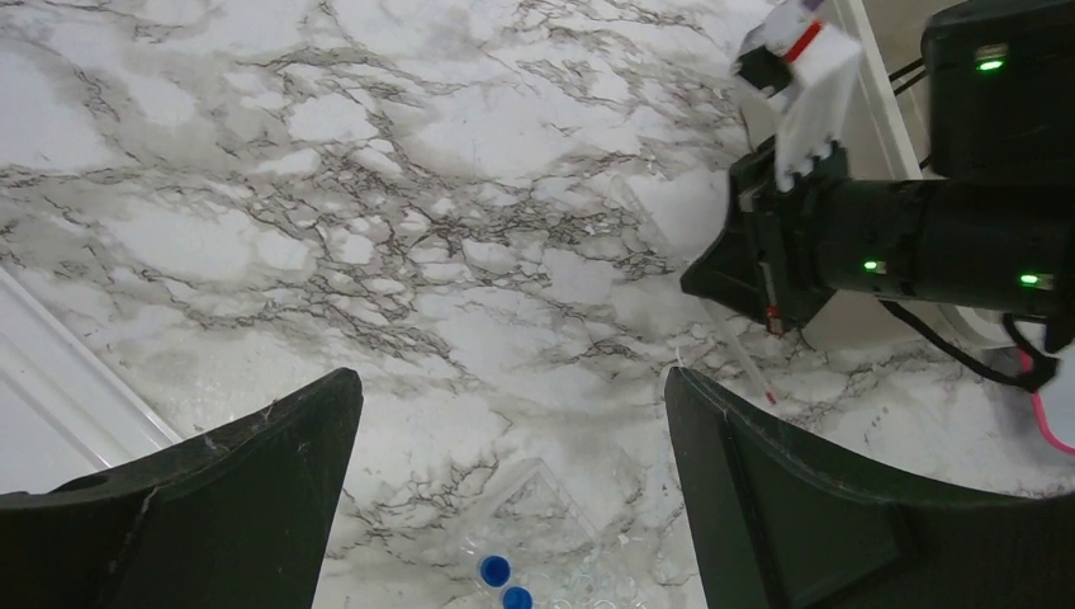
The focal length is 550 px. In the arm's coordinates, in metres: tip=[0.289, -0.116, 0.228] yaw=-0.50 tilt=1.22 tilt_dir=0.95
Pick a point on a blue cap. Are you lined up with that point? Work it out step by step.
Blue cap: at (495, 570)
Where the gripper would land, going straight down: (422, 447)
Error right in the picture ≈ 0.028 m
Error up in the picture ≈ -0.063 m
Picture right, in the arm's axes = (cos(yaw), sin(yaw)) = (cos(-0.50), sin(-0.50)) = (0.878, -0.479)
Picture up, in the arm's axes = (-sin(yaw), cos(yaw)) = (0.479, 0.878)
Move = error right · picture right + error up · picture up = 0.028 · (0.878, -0.479) + (-0.063) · (0.479, 0.878) = (-0.006, -0.069) m
New position = tip + move = (0.289, -0.116) + (-0.006, -0.069) = (0.283, -0.185) m
Distance to move = √((-0.006)² + (-0.069)²) = 0.069 m
Lined up (within 0.02 m)? 0.069 ≥ 0.02, so no
